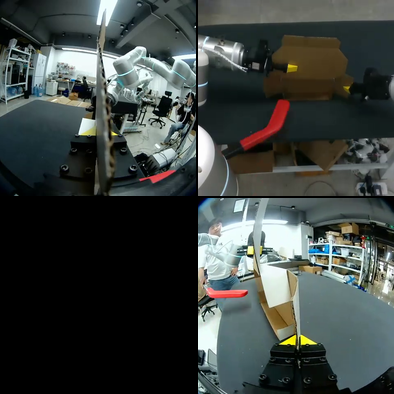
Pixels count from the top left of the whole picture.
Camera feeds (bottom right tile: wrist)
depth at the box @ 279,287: 12cm
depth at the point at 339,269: 266cm
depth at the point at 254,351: 14cm
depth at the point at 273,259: 280cm
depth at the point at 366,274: 191cm
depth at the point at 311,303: 30cm
